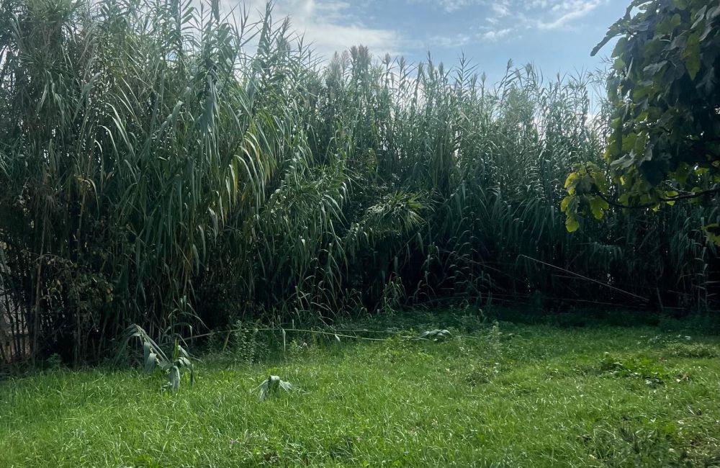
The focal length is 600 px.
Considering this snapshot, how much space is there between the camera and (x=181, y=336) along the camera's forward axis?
202 inches

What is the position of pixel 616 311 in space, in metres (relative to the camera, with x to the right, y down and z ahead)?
(3.12, 0.94, 7.29)

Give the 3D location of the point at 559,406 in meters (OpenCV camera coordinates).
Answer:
(1.19, 1.03, 3.60)

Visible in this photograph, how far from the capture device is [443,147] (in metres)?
7.69

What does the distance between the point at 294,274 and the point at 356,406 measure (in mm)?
2447

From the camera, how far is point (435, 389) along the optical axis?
13.5ft

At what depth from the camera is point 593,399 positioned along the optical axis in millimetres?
3697

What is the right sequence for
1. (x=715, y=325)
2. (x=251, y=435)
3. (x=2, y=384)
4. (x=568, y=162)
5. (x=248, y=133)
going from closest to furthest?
(x=251, y=435), (x=2, y=384), (x=248, y=133), (x=715, y=325), (x=568, y=162)

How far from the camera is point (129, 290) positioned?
480 centimetres

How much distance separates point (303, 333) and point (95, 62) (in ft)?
9.73

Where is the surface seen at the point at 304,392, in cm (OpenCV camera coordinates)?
(-37, 105, 397)

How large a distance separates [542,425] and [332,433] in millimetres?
1160

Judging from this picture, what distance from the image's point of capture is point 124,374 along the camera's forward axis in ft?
14.3

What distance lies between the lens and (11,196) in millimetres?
4426

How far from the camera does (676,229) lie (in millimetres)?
7113

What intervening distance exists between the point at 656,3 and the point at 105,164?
4.00 meters

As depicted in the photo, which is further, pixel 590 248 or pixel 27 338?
pixel 590 248

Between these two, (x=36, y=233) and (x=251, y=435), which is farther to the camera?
(x=36, y=233)

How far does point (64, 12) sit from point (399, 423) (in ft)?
12.9

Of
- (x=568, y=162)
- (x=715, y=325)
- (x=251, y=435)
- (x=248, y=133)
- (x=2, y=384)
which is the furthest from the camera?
(x=568, y=162)

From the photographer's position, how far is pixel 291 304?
6.12 meters

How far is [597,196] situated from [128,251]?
132 inches

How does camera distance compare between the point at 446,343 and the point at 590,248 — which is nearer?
the point at 446,343
